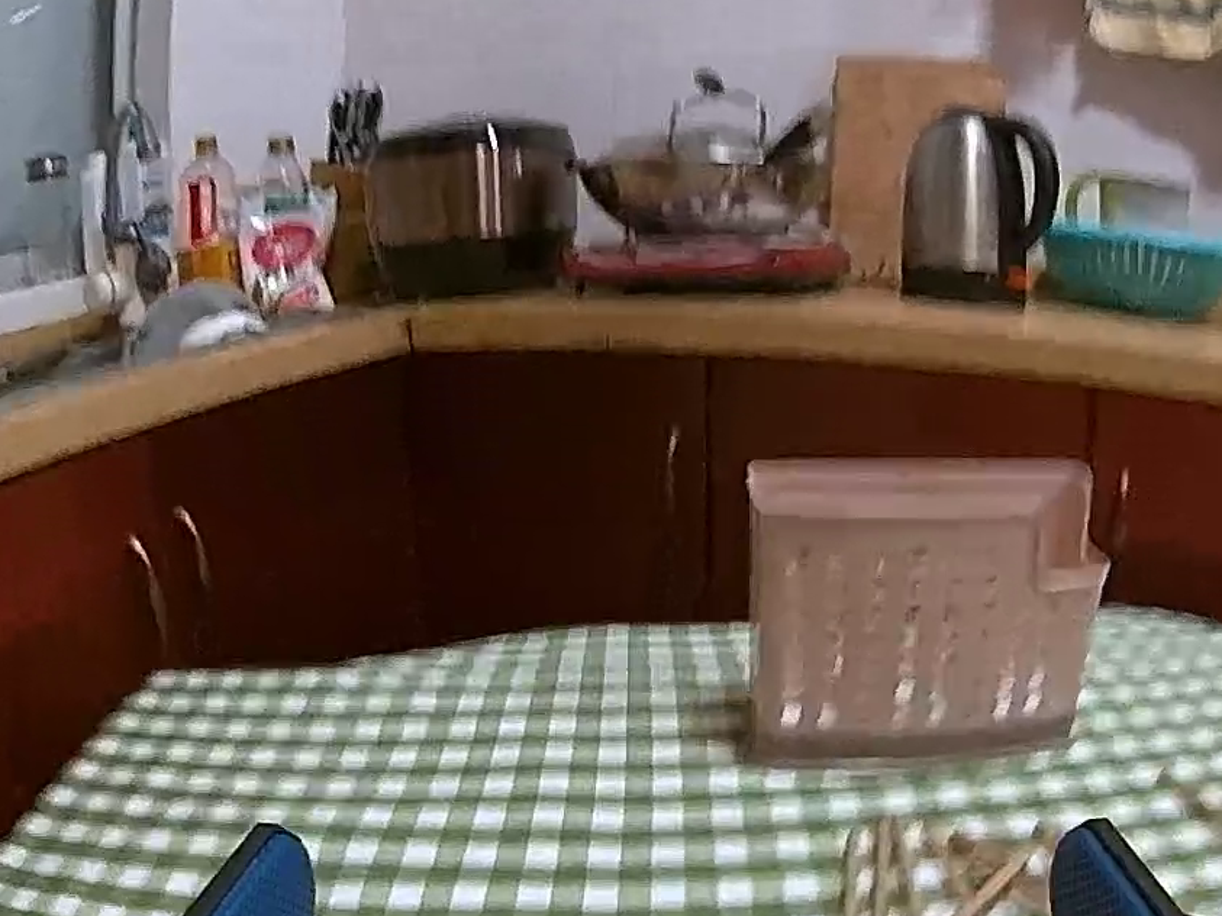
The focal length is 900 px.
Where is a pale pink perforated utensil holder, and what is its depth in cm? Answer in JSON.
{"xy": [929, 599], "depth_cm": 41.9}
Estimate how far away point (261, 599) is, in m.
0.786
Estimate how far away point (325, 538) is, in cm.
87.1
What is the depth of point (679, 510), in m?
0.916
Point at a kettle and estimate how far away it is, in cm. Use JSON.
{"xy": [977, 213], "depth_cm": 88.8}
